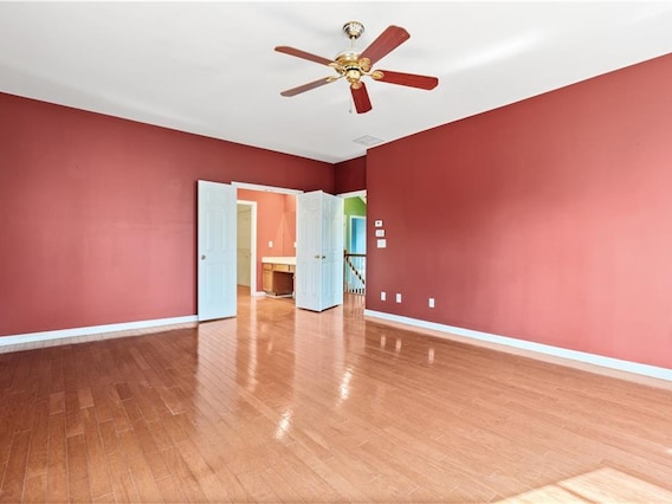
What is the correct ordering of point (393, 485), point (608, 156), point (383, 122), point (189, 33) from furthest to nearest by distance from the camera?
point (383, 122), point (608, 156), point (189, 33), point (393, 485)

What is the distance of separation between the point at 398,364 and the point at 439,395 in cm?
73

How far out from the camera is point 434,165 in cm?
492

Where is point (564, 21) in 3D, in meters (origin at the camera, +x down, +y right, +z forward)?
(-1.74, 1.73, 2.61)

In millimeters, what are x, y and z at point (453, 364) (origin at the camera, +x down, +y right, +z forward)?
(1139, 1188, 3503)

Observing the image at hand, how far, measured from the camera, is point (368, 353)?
12.7 feet

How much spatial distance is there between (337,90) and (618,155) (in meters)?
2.84

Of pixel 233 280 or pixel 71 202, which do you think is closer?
pixel 71 202

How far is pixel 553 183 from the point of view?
3757mm

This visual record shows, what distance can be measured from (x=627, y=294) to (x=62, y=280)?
6229 millimetres

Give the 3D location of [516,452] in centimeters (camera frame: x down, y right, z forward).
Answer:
(116, 105, 201)

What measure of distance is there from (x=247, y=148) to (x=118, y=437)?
477cm

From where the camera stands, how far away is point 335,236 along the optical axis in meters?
6.66

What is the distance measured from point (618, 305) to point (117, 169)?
6.03 metres

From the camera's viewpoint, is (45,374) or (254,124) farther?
(254,124)

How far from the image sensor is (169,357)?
3.69 m

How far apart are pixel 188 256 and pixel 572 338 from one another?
5095 mm

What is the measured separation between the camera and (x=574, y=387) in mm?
2919

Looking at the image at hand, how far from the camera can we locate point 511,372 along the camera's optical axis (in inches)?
129

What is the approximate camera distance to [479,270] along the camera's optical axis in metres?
4.42

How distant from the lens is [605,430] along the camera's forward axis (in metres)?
2.25

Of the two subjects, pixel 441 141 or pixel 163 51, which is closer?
pixel 163 51

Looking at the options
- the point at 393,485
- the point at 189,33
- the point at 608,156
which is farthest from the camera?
the point at 608,156
